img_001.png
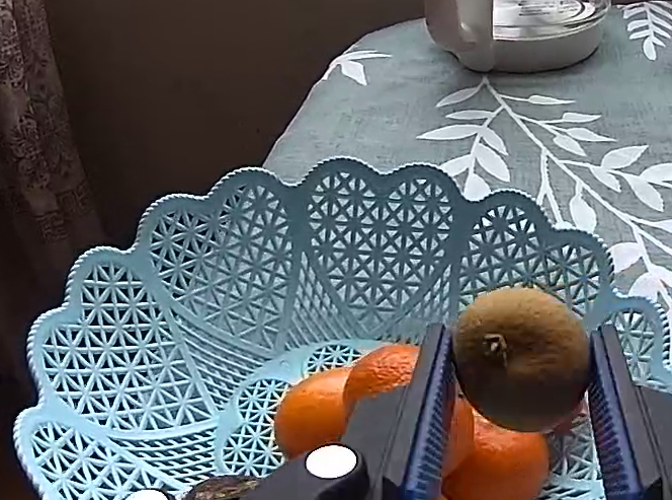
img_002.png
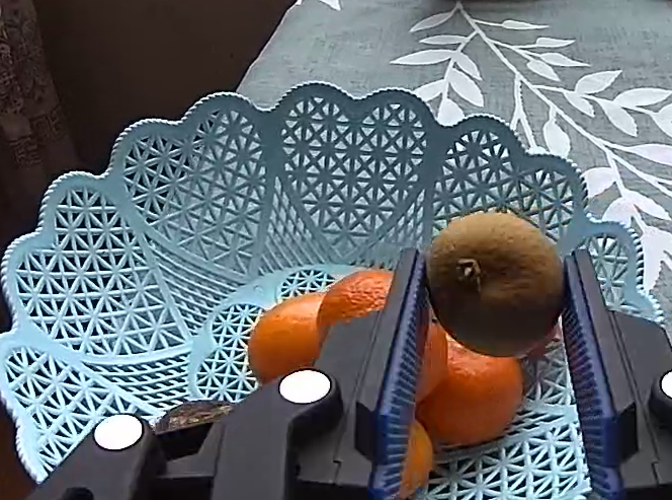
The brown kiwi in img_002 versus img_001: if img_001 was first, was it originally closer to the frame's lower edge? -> yes
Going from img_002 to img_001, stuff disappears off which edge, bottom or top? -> bottom
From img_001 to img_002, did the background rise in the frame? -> yes
